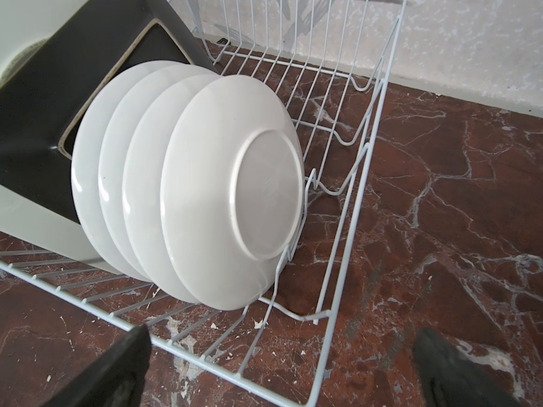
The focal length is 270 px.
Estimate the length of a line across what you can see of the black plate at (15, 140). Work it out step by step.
Actual size ≈ 19.3 cm
Opposite edges: (8, 188), (171, 7)
Size in pixels = √((171 − 8)² + (188 − 7)²) = 244 px
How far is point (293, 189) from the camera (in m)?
0.281
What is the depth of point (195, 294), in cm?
20.1
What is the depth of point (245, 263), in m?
0.223
